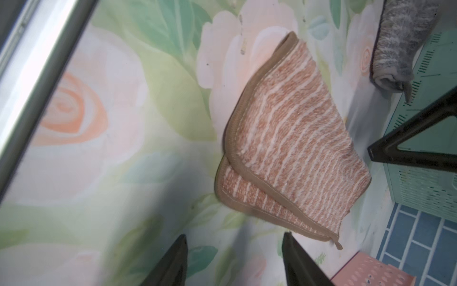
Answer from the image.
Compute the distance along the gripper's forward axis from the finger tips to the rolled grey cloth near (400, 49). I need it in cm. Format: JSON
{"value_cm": 18.8}

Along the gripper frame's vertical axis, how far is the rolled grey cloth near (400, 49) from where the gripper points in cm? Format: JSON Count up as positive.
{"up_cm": 10.3}

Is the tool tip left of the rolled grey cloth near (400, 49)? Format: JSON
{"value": true}

